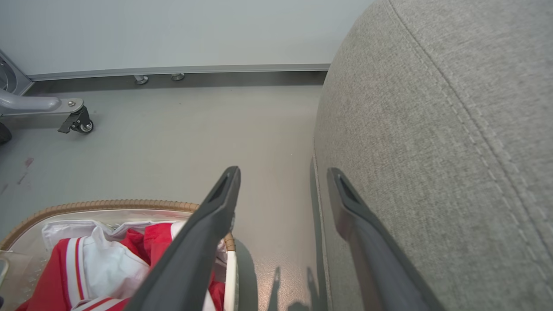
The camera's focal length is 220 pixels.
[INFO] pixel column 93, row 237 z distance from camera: 0.28 m
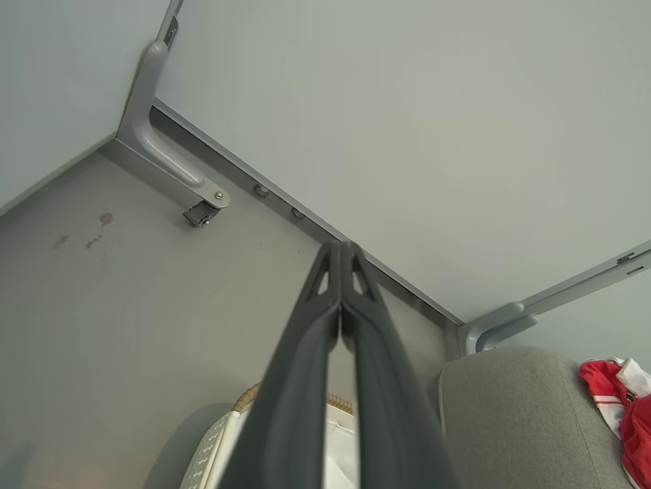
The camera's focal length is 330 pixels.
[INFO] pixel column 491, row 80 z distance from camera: 0.51 m
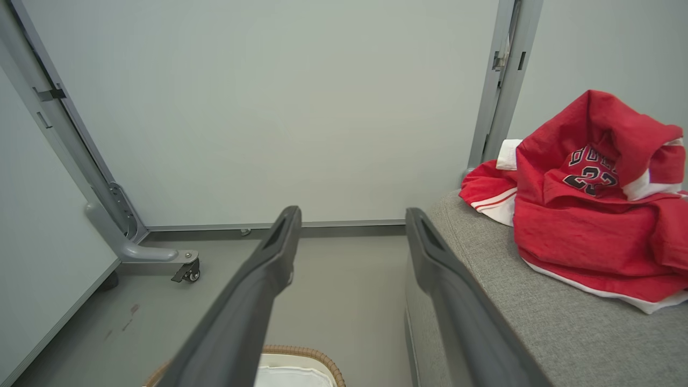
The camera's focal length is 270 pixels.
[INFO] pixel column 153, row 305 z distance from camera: 0.66 m
